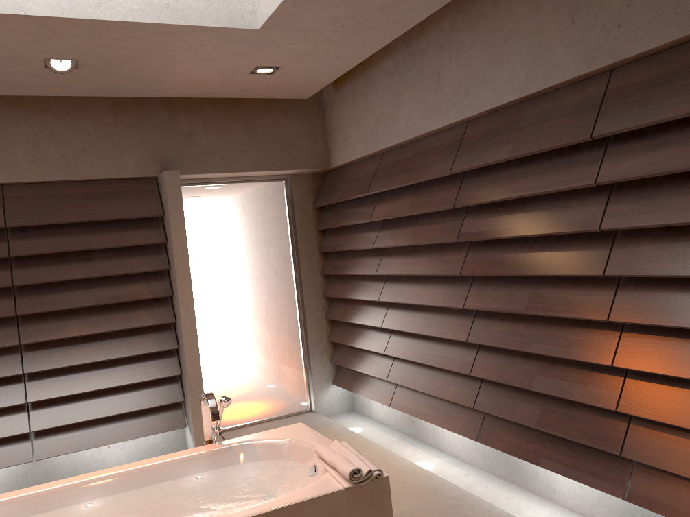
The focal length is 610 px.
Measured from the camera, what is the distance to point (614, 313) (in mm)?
2498

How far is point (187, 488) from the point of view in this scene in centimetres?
259

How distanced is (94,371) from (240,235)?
1.50 metres

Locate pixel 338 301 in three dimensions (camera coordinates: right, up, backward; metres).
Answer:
(-0.06, -0.36, -5.09)

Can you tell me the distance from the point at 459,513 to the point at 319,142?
3.01 meters

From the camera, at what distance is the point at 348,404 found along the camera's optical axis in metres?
5.26

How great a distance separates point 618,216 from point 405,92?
1799 mm

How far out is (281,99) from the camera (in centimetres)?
478

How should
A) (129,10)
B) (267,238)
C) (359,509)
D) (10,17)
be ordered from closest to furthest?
1. (359,509)
2. (10,17)
3. (129,10)
4. (267,238)

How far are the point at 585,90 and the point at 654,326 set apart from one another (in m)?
1.05

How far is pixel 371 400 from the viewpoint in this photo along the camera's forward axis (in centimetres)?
494

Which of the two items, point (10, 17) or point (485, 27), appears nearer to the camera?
point (10, 17)

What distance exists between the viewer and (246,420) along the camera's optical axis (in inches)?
193

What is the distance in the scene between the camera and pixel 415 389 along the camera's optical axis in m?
3.95

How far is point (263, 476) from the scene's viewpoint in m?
2.63

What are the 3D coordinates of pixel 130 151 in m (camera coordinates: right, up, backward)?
(-1.51, 0.75, -4.28)

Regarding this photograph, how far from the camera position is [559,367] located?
2877 millimetres

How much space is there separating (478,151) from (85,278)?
8.79 feet

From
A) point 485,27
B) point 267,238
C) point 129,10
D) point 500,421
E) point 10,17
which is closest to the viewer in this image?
point 10,17

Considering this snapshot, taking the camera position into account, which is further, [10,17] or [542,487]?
[542,487]

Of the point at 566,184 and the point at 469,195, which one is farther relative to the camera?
the point at 469,195

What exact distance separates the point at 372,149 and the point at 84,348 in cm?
239

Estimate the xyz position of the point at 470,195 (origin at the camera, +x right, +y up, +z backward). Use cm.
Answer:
(68, 34, -327)
